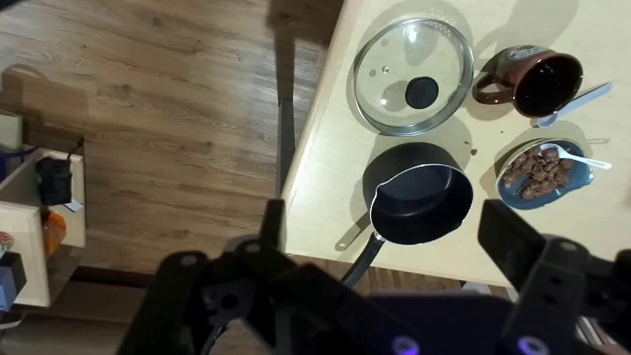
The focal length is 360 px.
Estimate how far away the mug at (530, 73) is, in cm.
54.5
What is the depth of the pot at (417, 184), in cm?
79.1
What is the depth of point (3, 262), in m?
1.21
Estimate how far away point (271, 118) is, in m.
1.56
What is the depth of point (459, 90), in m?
0.66
